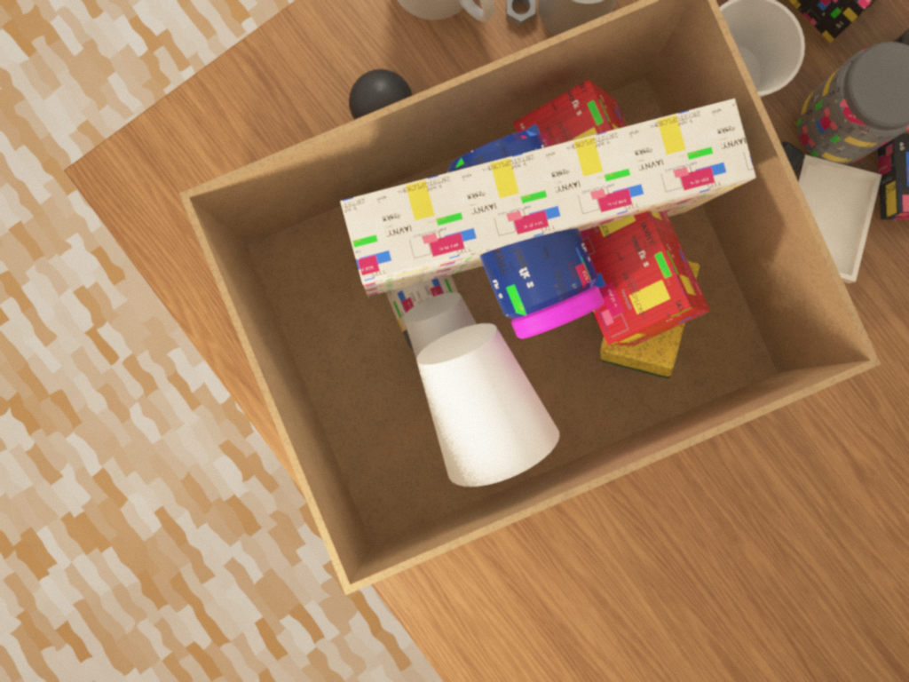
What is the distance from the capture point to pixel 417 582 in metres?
0.963

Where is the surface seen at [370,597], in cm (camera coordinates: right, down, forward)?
(-11.9, 36.3, 155.4)

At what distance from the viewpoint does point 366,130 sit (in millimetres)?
783

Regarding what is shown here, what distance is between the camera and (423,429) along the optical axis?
3.178ft

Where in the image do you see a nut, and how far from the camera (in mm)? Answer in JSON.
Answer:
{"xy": [520, 18], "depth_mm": 982}

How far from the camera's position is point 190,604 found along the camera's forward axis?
155.3 centimetres

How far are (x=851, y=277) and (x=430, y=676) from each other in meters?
0.875

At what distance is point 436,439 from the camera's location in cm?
96.8

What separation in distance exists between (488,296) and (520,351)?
57mm

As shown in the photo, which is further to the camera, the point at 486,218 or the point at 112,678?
the point at 112,678

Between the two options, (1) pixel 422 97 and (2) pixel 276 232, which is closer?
(1) pixel 422 97

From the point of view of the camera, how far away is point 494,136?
968 mm

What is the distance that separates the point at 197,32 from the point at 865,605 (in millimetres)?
1196

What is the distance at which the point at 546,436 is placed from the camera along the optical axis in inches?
31.56

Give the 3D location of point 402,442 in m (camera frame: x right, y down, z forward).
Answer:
(-0.046, 0.090, 0.968)

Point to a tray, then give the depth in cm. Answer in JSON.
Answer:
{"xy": [840, 208], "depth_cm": 98.3}

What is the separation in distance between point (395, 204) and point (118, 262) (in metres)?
0.956

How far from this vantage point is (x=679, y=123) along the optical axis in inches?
29.58

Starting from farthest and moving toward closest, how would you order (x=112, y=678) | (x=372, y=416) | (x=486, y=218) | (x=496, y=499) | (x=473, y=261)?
(x=112, y=678) → (x=372, y=416) → (x=496, y=499) → (x=473, y=261) → (x=486, y=218)
